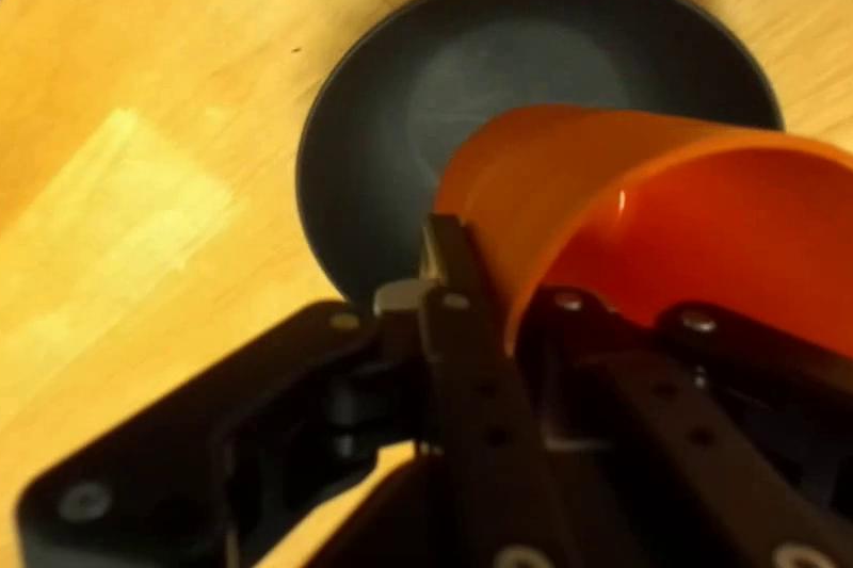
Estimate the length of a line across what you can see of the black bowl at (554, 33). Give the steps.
Actual size ≈ 15.2 cm
Edge pixels: (296, 193), (711, 14)
Apparent size = √((711 − 296)² + (193 − 14)²) = 452 px
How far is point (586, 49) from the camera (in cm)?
31.6
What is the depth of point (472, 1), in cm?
29.0
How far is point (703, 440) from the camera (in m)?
0.09
